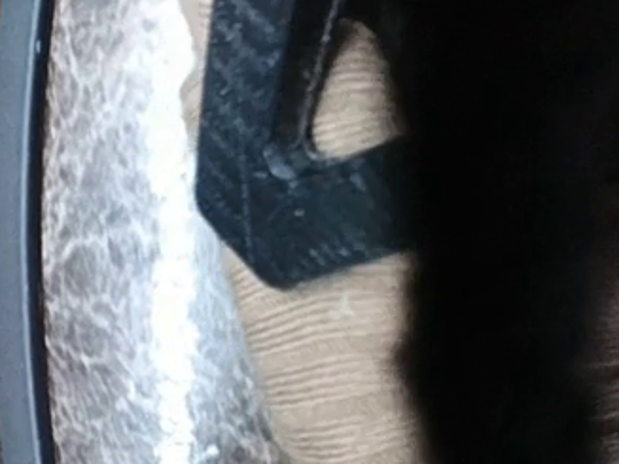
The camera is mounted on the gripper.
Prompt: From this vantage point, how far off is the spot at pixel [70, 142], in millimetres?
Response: Approx. 97 mm.

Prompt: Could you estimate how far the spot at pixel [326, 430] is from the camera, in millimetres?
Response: Approx. 72 mm.

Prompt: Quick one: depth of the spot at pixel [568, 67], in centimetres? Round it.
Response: Approx. 8 cm.

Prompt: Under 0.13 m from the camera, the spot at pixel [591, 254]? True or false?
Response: True.

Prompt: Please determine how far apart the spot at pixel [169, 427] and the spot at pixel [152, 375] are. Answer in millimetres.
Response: Approx. 8 mm.

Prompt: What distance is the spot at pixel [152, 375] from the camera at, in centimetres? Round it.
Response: Approx. 10 cm.

